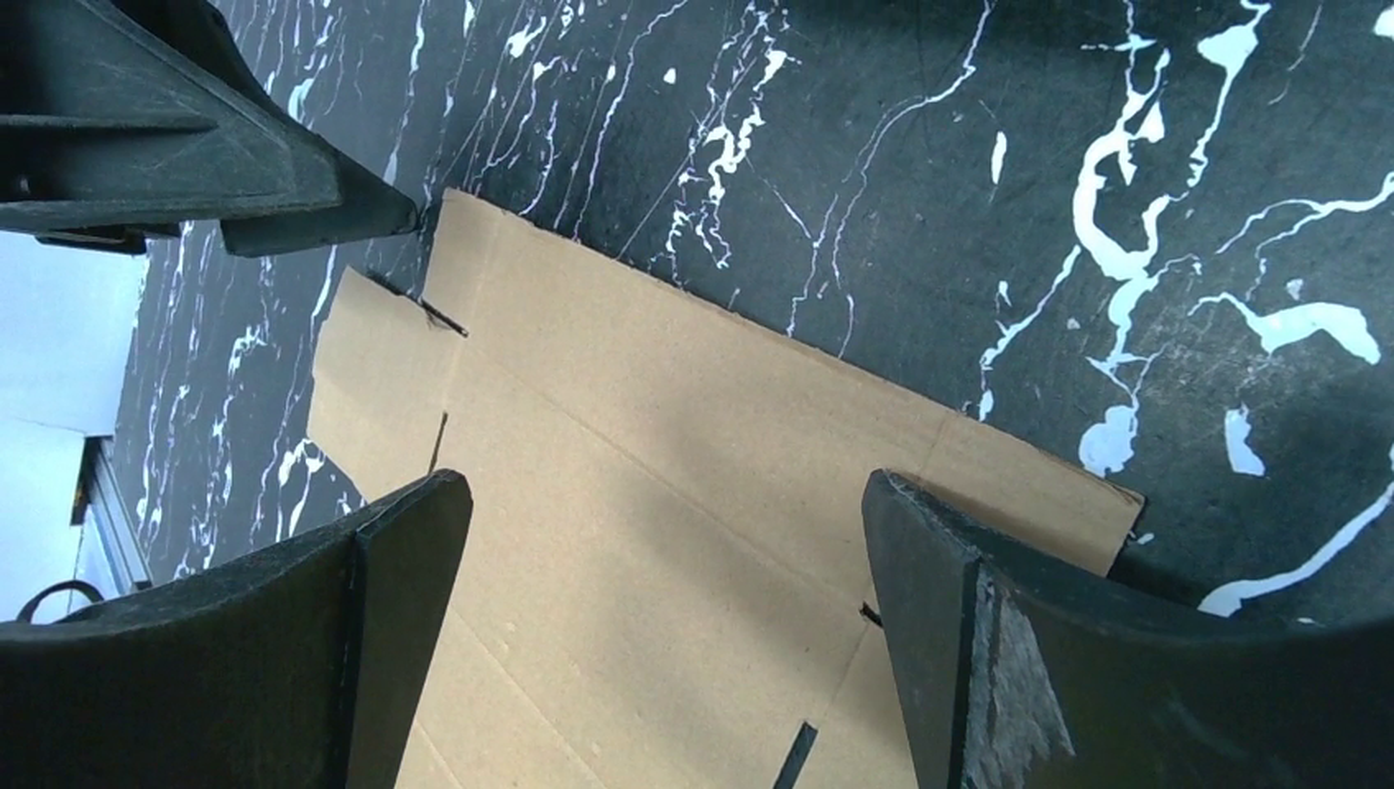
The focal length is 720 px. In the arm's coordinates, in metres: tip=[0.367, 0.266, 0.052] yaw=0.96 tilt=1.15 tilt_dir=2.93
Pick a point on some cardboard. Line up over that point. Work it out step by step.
Cardboard: pixel (664, 442)
Where the gripper would land: (760, 486)
Offset right in the picture ≈ -0.031 m
Offset up in the picture ≈ 0.013 m
Picture right, in the arm's axes = (cos(yaw), sin(yaw)) = (cos(0.96), sin(0.96)) = (0.574, 0.819)
Picture up, in the arm's axes = (-sin(yaw), cos(yaw)) = (-0.819, 0.574)
Move = offset right · picture right + offset up · picture up = -0.031 · (0.574, 0.819) + 0.013 · (-0.819, 0.574) = (-0.028, -0.018) m
Goal = tip + move = (0.367, 0.266) + (-0.028, -0.018) = (0.339, 0.248) m
Length of the move = √((-0.028)² + (-0.018)²) = 0.033 m
Lined up before moving (within 0.02 m)? 0.033 ≥ 0.02, so no
